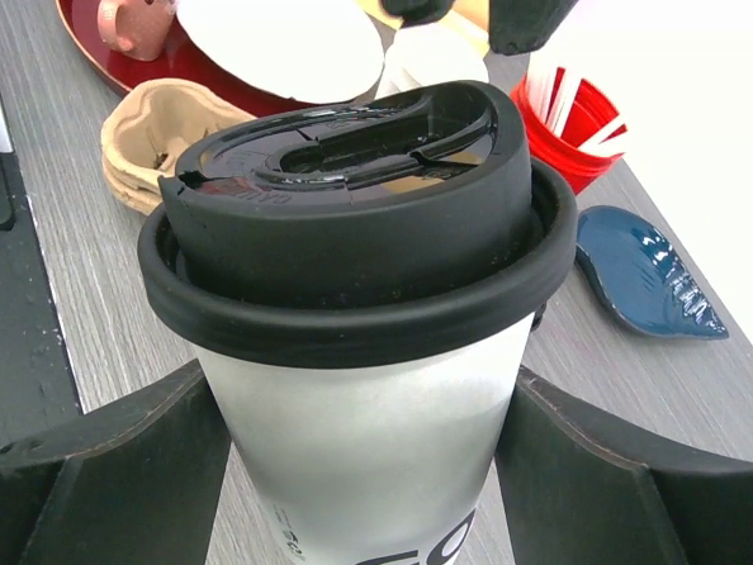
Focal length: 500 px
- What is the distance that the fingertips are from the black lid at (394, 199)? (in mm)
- 85 mm, roughly.
